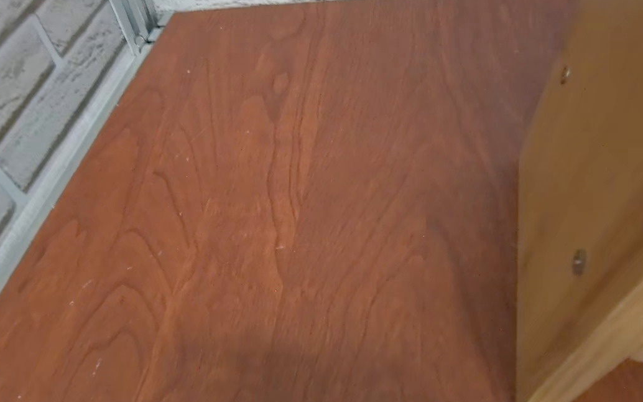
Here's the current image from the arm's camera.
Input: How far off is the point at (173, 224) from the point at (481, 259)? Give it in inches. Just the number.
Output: 7.5
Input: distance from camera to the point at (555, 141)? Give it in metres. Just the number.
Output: 0.209
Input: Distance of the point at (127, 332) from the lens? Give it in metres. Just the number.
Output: 0.225
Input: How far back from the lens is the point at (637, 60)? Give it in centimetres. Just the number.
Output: 13.9
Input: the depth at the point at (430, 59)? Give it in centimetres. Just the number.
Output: 35.9
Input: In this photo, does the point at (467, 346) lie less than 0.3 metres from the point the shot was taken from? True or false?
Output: true
